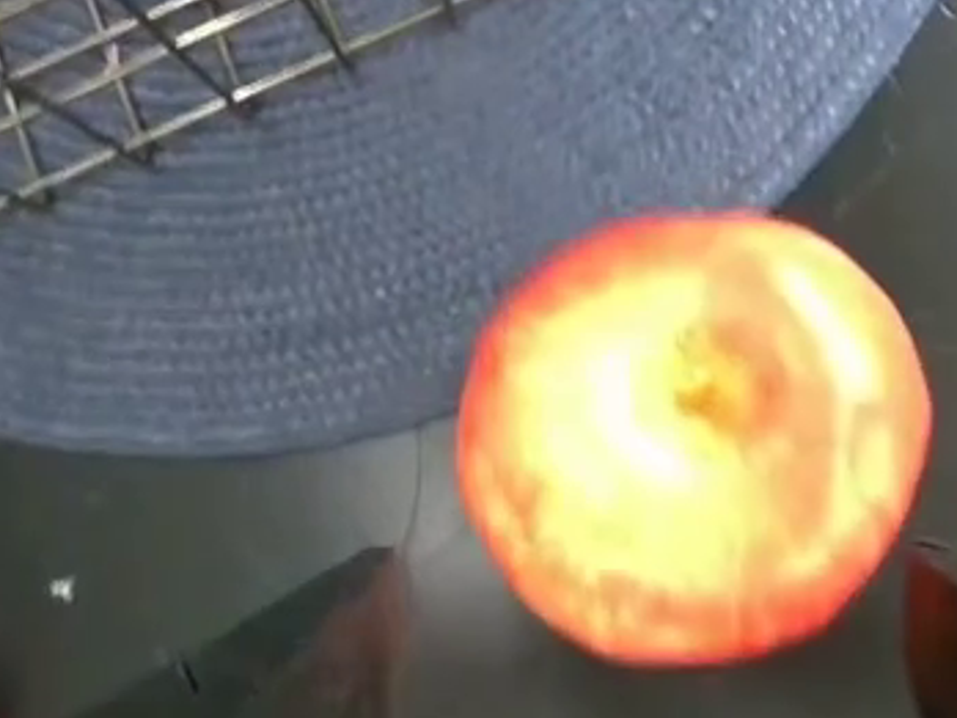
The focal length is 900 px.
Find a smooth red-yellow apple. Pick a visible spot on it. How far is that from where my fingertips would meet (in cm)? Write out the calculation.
Where the fingertips would meet: at (670, 596), depth ≈ 10.9 cm
Smooth red-yellow apple: at (694, 433), depth ≈ 12.1 cm
Forward = object depth - fingertip depth = 12.1 - 10.9 = 1.2 cm
Right of the fingertips ≈ 0.4 cm
Down from the fingertips ≈ -2.0 cm
Distance = √(forward² + right² + down²) = √(1.2² + 0.4² + (-2.0)²) = 2.4 cm
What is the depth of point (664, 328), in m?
0.120
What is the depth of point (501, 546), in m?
0.127
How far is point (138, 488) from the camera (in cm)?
19.2
